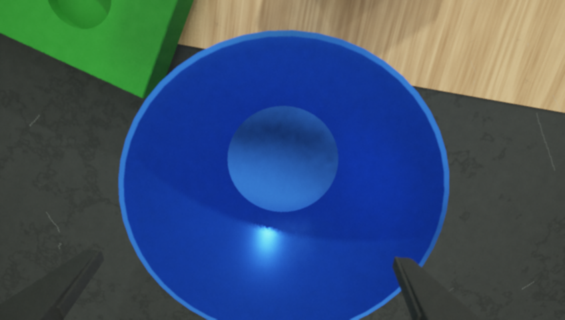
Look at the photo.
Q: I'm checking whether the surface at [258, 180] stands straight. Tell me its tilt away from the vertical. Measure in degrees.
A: 90°
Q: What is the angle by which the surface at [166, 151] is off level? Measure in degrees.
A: 63°
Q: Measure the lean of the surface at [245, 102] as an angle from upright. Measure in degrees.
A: 40°
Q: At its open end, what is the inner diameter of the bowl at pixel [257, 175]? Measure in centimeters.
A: 11.8 centimeters
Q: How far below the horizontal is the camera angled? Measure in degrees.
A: 73°
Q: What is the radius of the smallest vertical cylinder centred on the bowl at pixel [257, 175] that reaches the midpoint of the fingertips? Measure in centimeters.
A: 1.2 centimeters
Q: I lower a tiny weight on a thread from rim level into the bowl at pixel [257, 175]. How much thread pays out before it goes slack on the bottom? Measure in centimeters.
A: 5.5 centimeters
